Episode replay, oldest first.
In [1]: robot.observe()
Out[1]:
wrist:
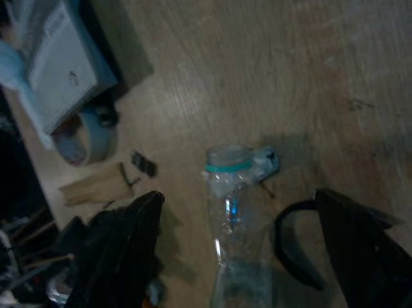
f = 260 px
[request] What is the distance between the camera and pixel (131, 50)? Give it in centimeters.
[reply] 22 cm
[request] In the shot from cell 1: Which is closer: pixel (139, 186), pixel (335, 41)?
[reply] Pixel (335, 41)
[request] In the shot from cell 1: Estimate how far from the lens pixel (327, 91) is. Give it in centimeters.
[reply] 15 cm
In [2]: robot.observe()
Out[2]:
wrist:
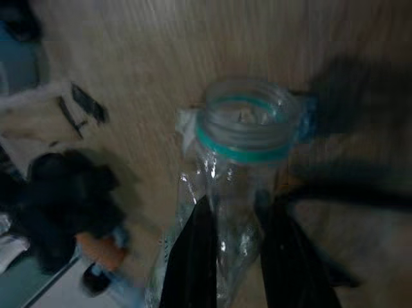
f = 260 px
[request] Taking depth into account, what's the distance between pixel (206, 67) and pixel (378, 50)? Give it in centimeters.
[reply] 7 cm
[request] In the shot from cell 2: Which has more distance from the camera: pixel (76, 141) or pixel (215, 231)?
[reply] Pixel (76, 141)
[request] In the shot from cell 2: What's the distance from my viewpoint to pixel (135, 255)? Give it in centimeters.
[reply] 36 cm
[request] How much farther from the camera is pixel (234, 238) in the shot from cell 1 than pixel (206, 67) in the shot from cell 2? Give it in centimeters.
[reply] 7 cm
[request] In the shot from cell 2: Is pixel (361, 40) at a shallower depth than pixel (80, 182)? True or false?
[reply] True
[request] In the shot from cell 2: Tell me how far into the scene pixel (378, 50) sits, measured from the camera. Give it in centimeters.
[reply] 8 cm
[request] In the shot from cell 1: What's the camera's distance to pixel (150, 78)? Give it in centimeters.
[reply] 22 cm
